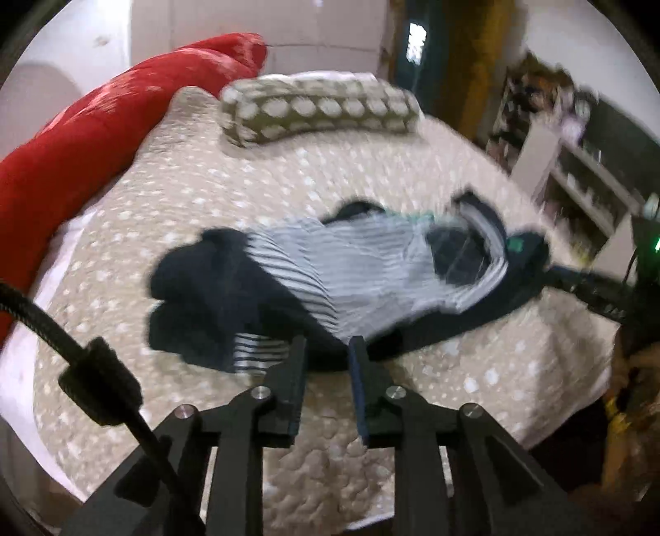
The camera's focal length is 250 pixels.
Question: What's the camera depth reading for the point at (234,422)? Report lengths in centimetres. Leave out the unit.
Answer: 6.2

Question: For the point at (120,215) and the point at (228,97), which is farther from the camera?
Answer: point at (228,97)

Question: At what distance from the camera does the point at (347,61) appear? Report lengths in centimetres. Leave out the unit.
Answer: 149.0

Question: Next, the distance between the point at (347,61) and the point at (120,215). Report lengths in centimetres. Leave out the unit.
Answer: 211.8

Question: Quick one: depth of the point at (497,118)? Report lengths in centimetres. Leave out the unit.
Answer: 157.0

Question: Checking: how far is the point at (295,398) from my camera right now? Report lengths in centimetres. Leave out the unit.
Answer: 7.7

